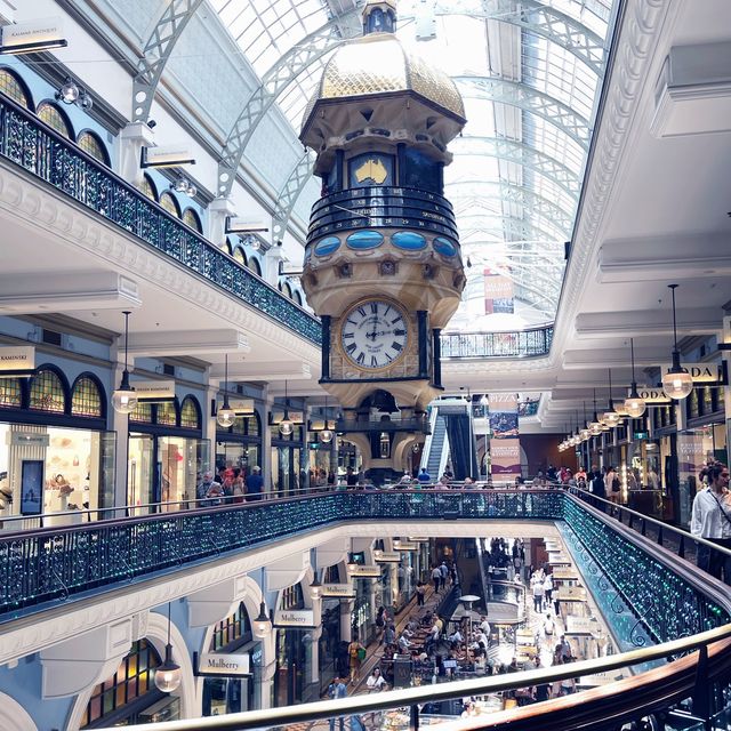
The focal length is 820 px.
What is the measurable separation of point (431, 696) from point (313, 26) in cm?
2180

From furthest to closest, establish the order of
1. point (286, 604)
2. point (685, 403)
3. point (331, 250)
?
point (286, 604) > point (685, 403) > point (331, 250)

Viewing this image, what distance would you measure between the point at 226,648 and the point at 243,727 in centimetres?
1753

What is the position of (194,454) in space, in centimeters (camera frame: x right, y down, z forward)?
(-410, 213, 1975)

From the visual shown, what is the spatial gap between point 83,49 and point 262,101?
6.43m

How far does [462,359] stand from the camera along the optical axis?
25.0 m

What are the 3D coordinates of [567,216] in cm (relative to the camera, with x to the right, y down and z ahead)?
(816, -603, 3328)

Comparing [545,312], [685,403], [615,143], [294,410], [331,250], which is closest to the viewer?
[615,143]

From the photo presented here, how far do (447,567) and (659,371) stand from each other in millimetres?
22142

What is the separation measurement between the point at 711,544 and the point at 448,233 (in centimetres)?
774

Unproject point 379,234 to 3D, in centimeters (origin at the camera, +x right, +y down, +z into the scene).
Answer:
(20, -187, 1175)

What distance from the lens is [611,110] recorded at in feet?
23.5

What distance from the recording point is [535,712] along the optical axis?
2.45 m

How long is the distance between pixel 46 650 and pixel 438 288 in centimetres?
725

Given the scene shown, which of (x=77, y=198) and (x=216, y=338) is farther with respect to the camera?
(x=216, y=338)

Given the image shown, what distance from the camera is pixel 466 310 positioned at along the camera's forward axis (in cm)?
5775

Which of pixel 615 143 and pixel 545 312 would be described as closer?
pixel 615 143

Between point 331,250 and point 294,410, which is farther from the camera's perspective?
point 294,410

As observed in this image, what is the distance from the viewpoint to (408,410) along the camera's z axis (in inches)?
504

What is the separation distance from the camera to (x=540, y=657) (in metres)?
24.6

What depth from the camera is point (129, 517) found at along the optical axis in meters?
10.2

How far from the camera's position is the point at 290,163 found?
2459 centimetres

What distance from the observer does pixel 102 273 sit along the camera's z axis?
10.0 metres
